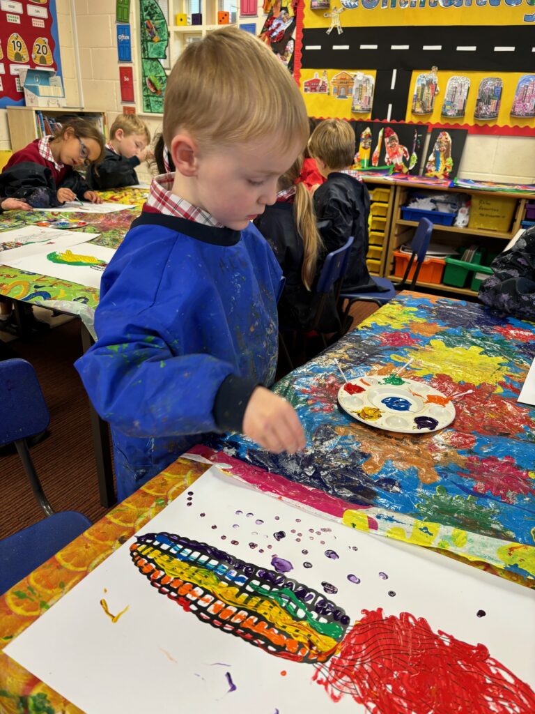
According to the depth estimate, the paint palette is 101.9 cm from the camera.
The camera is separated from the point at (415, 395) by 104.3 cm.
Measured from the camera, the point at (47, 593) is 75.1 cm away.
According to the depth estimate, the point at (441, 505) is 85.7 cm from the camera.
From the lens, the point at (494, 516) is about 84.6 cm away.
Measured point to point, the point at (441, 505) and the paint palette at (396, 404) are 19.9 cm apart.
